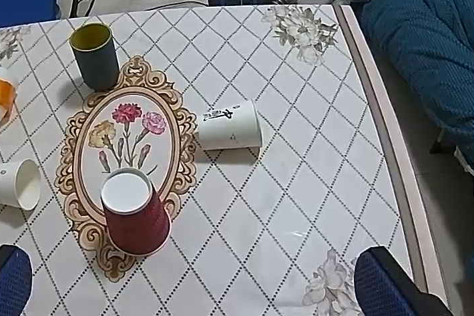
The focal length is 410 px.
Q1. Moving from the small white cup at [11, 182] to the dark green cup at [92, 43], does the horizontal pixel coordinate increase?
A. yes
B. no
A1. A. yes

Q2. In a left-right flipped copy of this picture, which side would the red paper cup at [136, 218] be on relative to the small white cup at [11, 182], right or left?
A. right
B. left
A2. B. left

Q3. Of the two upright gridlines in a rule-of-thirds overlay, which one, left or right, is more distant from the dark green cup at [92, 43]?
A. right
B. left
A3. A. right

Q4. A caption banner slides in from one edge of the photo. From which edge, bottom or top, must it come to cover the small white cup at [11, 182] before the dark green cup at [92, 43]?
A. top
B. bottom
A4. B. bottom

